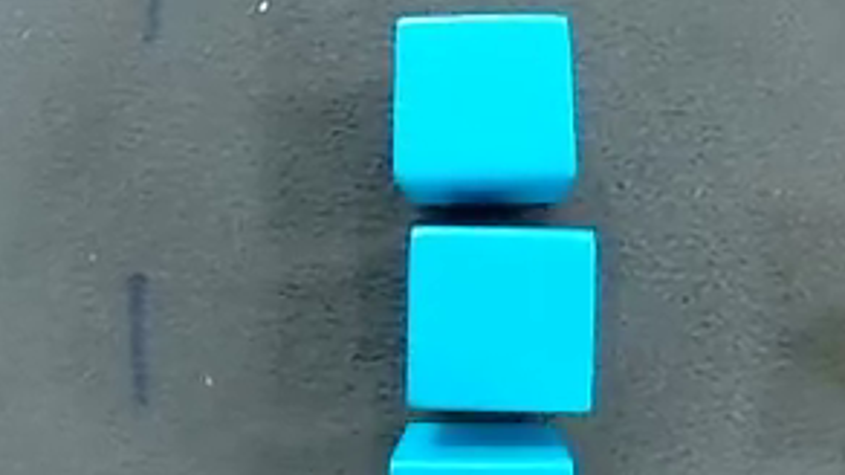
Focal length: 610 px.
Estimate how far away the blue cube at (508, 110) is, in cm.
10.2
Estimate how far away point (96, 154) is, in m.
0.130
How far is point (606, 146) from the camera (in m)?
0.127
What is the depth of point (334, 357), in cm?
12.7
